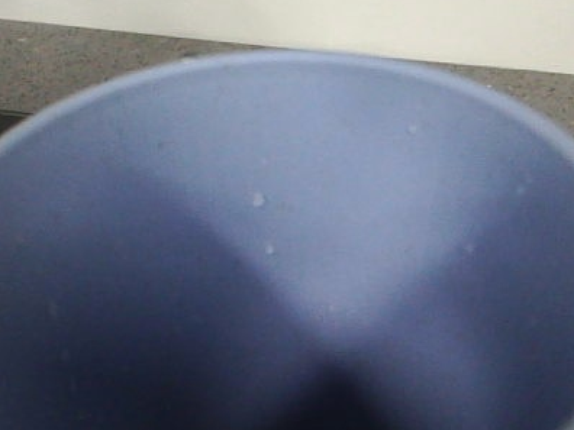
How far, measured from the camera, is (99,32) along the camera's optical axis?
17.03 inches

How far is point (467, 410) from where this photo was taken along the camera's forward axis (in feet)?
0.341

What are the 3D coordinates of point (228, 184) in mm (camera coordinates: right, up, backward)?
(-11, 6, -135)

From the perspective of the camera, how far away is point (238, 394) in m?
0.139

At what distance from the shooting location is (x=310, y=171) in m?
0.135

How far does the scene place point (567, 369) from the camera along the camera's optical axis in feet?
0.276

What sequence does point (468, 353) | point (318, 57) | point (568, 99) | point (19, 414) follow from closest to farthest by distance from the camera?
point (19, 414)
point (468, 353)
point (318, 57)
point (568, 99)

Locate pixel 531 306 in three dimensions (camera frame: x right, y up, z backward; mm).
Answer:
(33, -12, -96)

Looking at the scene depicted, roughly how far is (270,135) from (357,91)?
0.019 meters

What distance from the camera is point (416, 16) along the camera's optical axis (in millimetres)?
418

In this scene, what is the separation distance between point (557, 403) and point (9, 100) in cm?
35.2

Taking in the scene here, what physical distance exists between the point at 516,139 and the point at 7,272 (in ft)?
0.246

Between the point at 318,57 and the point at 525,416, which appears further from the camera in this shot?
the point at 318,57

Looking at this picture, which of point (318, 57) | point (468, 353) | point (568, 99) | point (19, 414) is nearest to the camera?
point (19, 414)

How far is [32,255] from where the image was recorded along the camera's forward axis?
0.105m

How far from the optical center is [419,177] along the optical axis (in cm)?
12.5

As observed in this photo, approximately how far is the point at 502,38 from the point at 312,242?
0.333m

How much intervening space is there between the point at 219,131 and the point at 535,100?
31.1 centimetres

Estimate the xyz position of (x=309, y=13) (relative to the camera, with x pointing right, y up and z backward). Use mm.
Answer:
(14, 121, -423)

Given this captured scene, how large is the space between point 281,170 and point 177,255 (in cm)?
2.6

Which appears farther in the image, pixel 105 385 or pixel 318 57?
pixel 318 57

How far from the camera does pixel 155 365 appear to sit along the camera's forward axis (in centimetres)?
12.5

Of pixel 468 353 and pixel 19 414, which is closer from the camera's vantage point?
pixel 19 414
